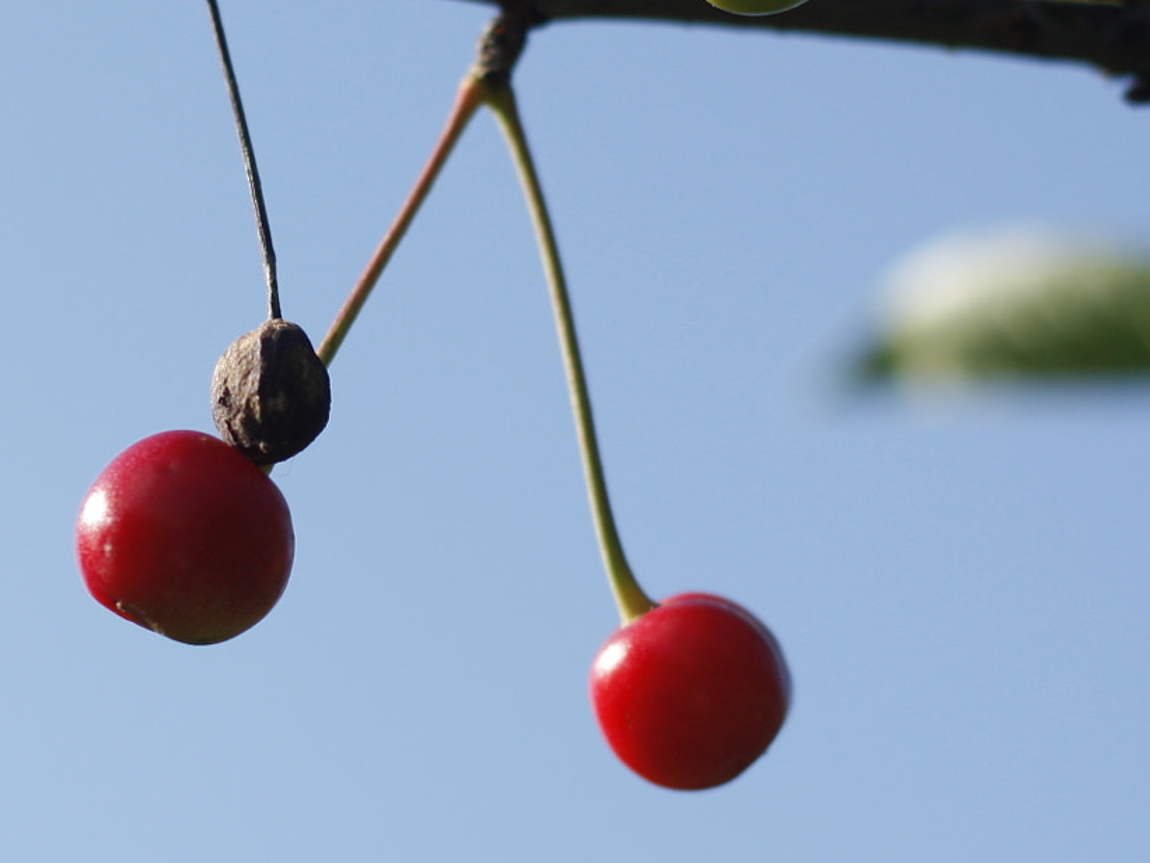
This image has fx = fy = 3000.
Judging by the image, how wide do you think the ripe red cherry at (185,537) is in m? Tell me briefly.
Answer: About 0.016 meters, judging by the image.
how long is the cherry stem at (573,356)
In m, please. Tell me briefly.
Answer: Best guess, 0.042 meters.
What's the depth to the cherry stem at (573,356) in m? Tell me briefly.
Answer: The depth is 0.219 meters.
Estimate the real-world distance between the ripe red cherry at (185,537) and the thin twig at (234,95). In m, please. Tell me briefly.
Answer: approx 0.031 meters
